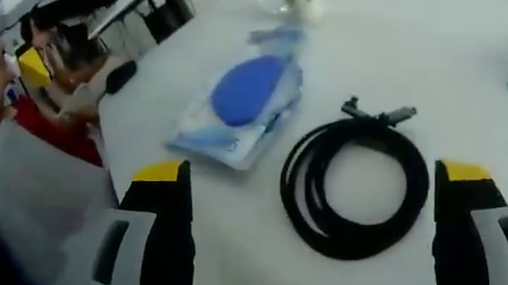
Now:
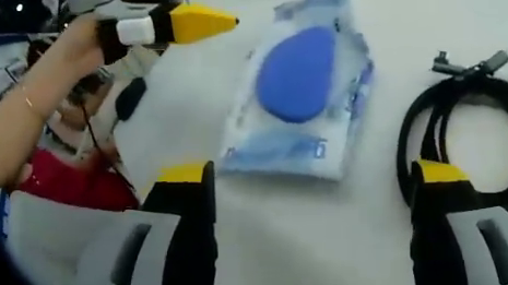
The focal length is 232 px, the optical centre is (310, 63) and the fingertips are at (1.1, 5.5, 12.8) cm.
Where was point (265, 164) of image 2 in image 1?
[196, 147]
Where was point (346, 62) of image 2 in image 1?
[284, 89]
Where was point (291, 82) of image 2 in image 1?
[239, 95]
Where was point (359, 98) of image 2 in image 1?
[279, 119]
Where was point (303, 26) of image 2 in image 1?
[265, 53]
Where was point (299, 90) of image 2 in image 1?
[242, 102]
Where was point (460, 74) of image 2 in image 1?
[358, 119]
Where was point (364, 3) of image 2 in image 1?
[325, 41]
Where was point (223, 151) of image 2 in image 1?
[175, 132]
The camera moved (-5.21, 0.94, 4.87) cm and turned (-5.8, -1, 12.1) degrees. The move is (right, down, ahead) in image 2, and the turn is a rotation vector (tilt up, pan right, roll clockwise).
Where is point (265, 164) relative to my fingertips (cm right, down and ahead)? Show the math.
In image 1: (196, 147)
Lens distortion: too large to triangulate
Depth by eye ≈ 13.9 cm
Right of the camera ≈ -3.0 cm
Down from the camera ≈ 6.6 cm
From the fingertips = (right, down, depth) - fingertips = (-3.0, 6.6, 13.9) - (1.1, 5.5, 12.8) = (-4.1, 1.1, 1.1) cm
Would closing now pinch that exact spot? maybe
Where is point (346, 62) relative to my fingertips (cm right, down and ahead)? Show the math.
In image 1: (284, 89)
Lens distortion: small
Without the rotation = (284, 89) rotated by (5.8, 1, -12.1) degrees = (292, 70)
Disparity in x = 292 - 346 = -54 px
Pixels from centre = 292 - 310 = -18 px
Depth = (focal length * move right - pixels from centre * move ahead) / disparity = (232 * (-5.21) - (-18) * 4.87) / (-54) = (-1208.72 - (-87.66)) / (-54) = -1121.06 / (-54) = 20.8 cm
Right of the camera = (x - centre x) * depth / focal length = (346 - 310) * 20.8 / 232 = 3.2 cm
Down from the camera = (y - centre y) * depth / focal length = (62 - 63) * 20.8 / 232 = -0.1 cm
From the fingertips = (right, down, depth) - fingertips = (3.2, -0.1, 20.8) - (1.1, 5.5, 12.8) = (2.1, -5.6, 8.0) cm
Would closing now pinch that exact spot? no
